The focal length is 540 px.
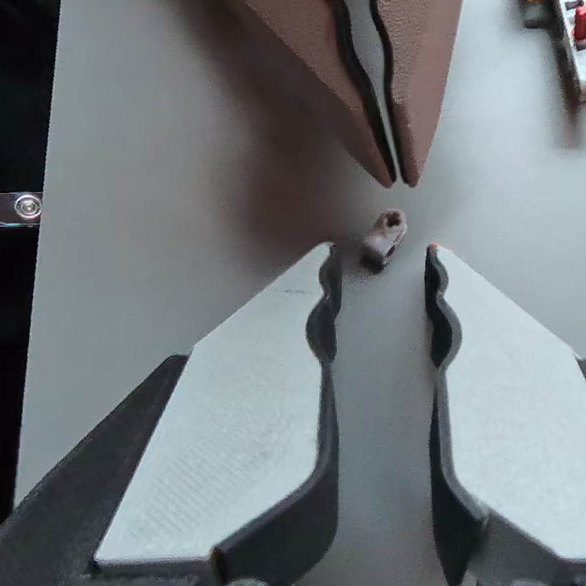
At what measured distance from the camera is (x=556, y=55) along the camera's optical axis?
16.2cm

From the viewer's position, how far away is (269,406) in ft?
0.282

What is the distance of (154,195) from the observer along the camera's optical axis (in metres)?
0.182

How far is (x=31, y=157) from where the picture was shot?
25.3 cm

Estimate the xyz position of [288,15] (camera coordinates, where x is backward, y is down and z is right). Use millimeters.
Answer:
(-121, -60, 0)

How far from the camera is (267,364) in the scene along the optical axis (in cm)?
9.5

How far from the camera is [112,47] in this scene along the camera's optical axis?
202 mm

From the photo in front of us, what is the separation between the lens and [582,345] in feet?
0.448

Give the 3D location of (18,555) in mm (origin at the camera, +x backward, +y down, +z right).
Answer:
(-70, 31, -31)

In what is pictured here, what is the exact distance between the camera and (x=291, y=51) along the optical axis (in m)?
0.126

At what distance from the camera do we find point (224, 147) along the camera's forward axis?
181 mm
